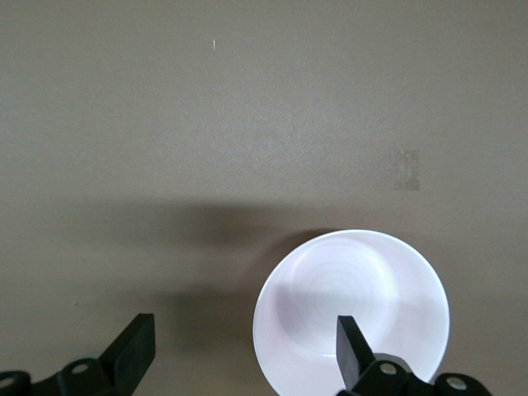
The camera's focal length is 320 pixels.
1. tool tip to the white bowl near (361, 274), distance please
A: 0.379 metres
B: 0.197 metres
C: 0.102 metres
C
